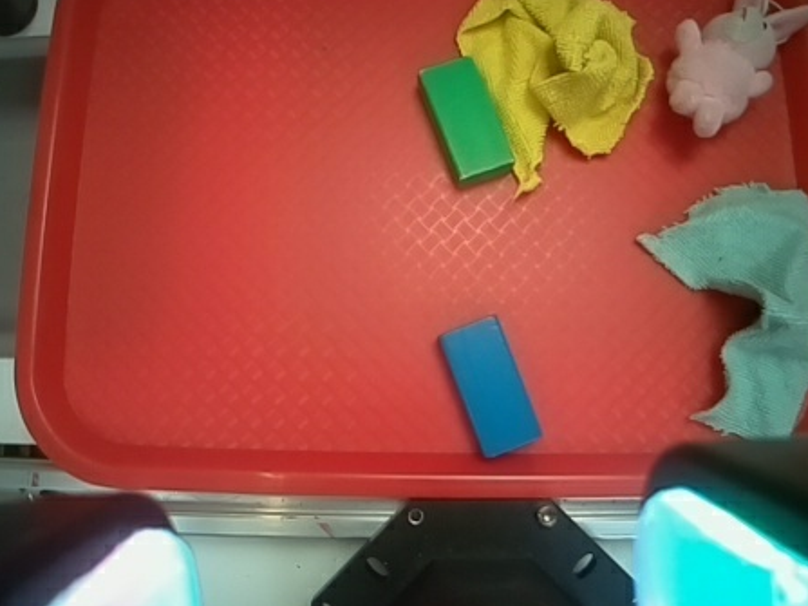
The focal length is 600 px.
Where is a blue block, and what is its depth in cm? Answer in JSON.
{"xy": [488, 386], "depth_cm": 27.2}
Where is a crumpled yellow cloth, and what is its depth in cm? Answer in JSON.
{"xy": [564, 62], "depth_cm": 27.9}
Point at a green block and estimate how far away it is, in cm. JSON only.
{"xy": [465, 120], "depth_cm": 28.7}
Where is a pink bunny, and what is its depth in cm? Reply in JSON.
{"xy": [727, 62], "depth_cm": 28.5}
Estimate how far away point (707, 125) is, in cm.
27.8
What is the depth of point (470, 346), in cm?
27.4
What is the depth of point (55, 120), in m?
0.281
